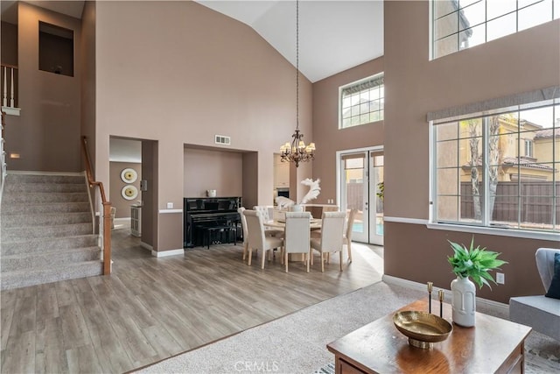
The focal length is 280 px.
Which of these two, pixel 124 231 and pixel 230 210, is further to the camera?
pixel 124 231

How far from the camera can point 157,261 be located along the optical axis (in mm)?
5211

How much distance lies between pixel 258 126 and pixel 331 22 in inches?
112

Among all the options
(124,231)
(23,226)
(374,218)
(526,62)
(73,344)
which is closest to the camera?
(73,344)

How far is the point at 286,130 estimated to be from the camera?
7.57 meters

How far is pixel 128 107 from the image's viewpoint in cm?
521

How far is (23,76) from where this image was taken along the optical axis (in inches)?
240

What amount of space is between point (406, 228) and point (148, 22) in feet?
19.5

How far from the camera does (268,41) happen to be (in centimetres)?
721

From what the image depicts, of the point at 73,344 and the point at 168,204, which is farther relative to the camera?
the point at 168,204

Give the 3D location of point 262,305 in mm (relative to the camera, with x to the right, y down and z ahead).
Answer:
(-209, 1373, 3225)

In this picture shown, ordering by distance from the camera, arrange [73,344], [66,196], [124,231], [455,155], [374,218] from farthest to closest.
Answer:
[124,231]
[374,218]
[66,196]
[455,155]
[73,344]

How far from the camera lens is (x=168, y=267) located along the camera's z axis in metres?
4.80

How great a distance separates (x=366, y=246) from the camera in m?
6.52

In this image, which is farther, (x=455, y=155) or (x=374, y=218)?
(x=374, y=218)

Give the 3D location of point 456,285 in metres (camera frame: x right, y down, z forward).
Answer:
(1.16, 0.65, 1.82)

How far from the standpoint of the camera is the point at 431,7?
3578 mm

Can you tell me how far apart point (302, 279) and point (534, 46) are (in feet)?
12.6

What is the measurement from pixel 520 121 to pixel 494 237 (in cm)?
131

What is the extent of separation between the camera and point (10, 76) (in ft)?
20.0

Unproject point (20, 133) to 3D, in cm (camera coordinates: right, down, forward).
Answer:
(-575, -118, 614)

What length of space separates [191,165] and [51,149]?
3.22 metres

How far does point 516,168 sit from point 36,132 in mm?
8857
